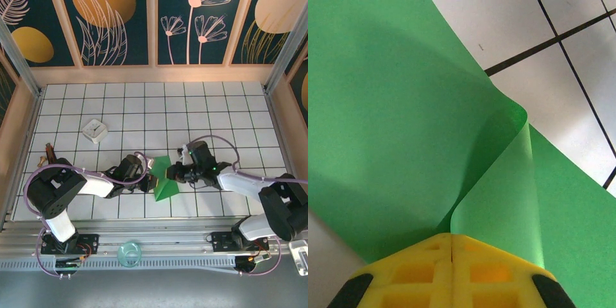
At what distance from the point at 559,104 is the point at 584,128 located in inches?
1.07

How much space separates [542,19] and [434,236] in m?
0.158

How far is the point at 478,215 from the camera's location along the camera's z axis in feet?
0.337

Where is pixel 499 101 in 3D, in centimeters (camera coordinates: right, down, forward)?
(1.9, -2.7, 13.0)

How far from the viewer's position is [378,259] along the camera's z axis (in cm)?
8.2

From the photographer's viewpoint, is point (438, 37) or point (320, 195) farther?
point (438, 37)

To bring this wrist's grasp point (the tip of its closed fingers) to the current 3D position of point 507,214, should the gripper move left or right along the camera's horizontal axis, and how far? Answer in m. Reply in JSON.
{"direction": "right", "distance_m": 0.024}

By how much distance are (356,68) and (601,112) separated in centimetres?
17.5

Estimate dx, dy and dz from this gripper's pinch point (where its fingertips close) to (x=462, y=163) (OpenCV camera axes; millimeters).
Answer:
(5, -31, 15)

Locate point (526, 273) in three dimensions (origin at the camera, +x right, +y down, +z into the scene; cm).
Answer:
(1.6, 3.1, 6.6)

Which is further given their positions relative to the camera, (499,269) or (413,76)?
(413,76)

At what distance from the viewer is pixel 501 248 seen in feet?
0.336

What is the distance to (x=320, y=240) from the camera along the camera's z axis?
74mm

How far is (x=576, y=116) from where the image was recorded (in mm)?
172

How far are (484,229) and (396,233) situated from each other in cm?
3.5

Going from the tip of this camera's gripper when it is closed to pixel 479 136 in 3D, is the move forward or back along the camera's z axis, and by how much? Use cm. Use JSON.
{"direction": "forward", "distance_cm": 2.4}

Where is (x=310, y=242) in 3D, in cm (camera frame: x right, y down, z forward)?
(-4.5, 2.6, 7.2)

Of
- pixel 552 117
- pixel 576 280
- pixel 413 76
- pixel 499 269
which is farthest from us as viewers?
pixel 552 117

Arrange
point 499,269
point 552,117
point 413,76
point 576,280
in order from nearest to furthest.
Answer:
point 499,269, point 413,76, point 576,280, point 552,117

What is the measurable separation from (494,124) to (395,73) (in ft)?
0.170

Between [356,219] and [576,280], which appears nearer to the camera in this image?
[356,219]

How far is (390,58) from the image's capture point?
0.324ft

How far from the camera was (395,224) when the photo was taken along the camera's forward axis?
87 mm

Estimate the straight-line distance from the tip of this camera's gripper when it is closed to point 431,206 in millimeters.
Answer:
17

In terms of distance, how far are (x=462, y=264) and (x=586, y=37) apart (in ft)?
0.676

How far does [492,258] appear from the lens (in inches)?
2.88

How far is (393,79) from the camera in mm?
98
